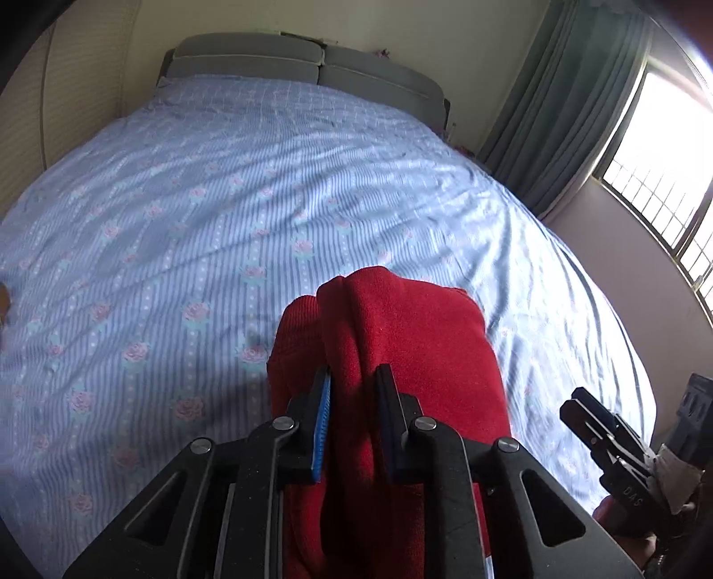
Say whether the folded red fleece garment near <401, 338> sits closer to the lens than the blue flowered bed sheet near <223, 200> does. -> yes
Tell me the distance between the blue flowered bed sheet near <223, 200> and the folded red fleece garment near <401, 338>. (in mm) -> 309 millimetres
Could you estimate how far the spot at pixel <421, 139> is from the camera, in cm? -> 109.3 centimetres
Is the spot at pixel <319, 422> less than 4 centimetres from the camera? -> no
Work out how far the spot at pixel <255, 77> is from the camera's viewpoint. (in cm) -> 101.8 centimetres
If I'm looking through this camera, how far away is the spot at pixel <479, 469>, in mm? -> 65 millimetres
